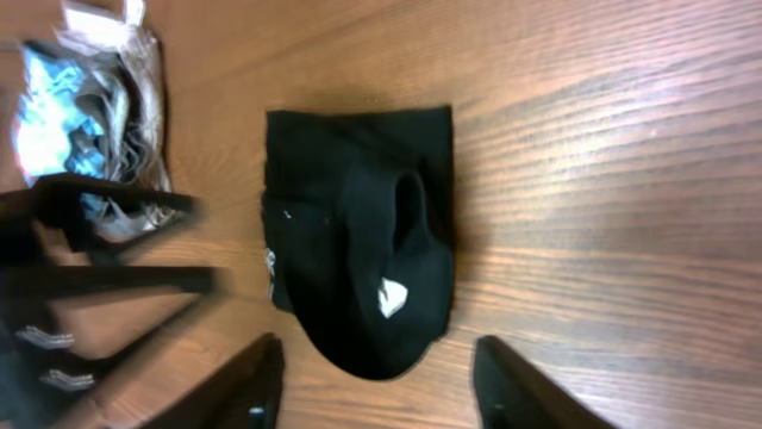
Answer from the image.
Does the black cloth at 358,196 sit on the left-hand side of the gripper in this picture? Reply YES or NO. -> YES
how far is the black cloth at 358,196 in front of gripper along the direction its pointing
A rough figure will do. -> Approx. 218 mm
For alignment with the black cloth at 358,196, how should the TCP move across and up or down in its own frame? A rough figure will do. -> Left by 16 mm, down by 46 mm
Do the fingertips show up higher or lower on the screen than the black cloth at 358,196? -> Lower
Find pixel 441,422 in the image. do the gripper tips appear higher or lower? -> Higher
